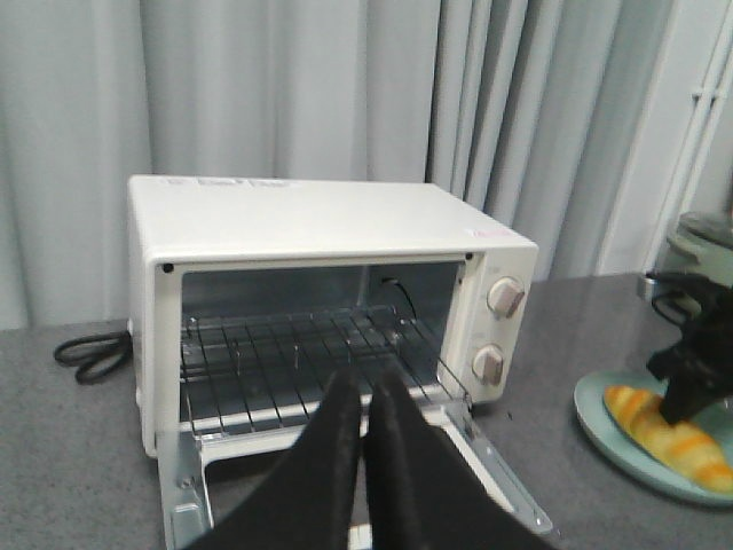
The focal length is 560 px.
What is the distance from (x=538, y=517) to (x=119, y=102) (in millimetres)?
563

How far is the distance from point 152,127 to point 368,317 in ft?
1.128

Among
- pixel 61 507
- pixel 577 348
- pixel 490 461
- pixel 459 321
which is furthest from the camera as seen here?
pixel 577 348

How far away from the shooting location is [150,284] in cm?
40.4

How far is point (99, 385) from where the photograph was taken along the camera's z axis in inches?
22.41

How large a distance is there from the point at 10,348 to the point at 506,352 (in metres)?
0.524

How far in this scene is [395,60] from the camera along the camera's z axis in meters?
0.742

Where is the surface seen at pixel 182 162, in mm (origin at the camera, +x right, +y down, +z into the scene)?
(-223, -106, 681)

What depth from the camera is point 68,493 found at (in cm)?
44.2

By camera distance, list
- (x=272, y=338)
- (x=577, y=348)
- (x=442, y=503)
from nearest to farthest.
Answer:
(x=442, y=503), (x=272, y=338), (x=577, y=348)

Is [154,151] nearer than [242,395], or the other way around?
[242,395]

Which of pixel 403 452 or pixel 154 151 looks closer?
pixel 403 452

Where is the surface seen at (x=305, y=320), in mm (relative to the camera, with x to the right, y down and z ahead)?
(-77, 87, 693)

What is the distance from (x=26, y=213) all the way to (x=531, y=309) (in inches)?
26.69

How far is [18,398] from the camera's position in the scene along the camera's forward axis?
0.535 metres

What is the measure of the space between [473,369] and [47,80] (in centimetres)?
52.0

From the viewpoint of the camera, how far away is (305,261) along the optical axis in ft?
1.472

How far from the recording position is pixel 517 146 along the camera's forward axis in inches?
34.61

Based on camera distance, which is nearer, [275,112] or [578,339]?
[275,112]

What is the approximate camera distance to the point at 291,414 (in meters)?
0.507

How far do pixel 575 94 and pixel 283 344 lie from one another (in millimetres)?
612

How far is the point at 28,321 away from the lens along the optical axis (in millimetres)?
652

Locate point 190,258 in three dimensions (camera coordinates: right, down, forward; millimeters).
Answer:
(-128, 6, 407)
